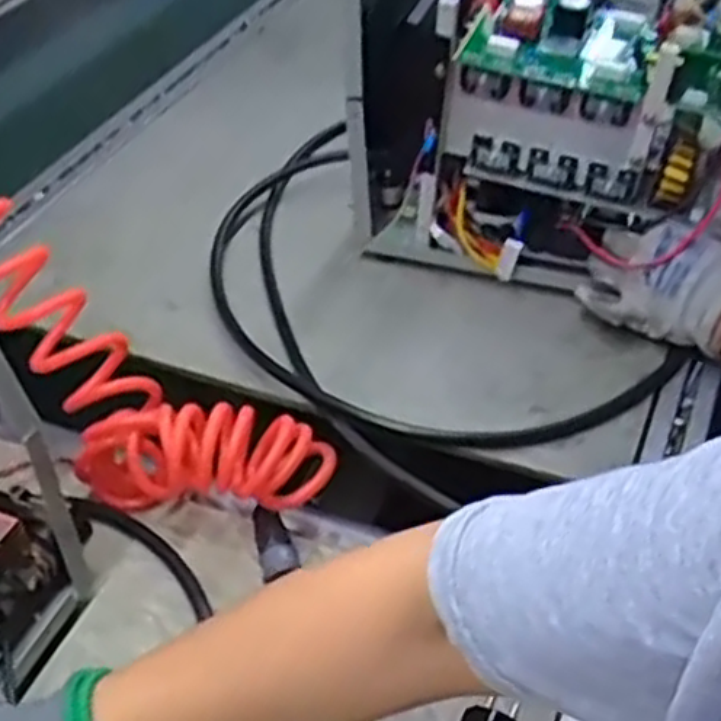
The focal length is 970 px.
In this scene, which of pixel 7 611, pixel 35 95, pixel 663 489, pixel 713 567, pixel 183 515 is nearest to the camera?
pixel 713 567

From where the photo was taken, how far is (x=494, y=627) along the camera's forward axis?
1.224 feet

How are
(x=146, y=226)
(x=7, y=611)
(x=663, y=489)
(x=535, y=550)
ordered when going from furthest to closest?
(x=146, y=226)
(x=7, y=611)
(x=535, y=550)
(x=663, y=489)

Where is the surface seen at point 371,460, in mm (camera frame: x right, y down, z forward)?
(8, 70, 675)

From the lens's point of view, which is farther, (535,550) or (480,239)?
(480,239)

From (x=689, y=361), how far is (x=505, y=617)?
0.439 m

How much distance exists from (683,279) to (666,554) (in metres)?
0.455

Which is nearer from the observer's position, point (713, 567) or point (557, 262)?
point (713, 567)

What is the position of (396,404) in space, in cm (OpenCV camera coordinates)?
(2.9, 3.7, 79.2)

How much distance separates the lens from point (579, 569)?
33.9cm

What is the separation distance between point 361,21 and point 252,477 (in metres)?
0.348

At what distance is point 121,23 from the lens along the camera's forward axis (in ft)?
4.260

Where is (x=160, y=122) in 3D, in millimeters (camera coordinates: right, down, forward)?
(-212, -251, 1041)

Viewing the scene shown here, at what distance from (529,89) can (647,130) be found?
0.296ft

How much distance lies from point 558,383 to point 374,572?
359 mm

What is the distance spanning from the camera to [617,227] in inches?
29.49

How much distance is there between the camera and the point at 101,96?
1.313 m

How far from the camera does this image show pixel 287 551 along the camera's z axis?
599 millimetres

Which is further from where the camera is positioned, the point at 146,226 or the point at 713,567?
the point at 146,226

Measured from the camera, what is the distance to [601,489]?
0.348 meters

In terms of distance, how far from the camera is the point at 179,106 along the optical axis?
1.037 m

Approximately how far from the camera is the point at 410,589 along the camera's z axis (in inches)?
15.86

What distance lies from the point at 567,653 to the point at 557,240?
1.582ft
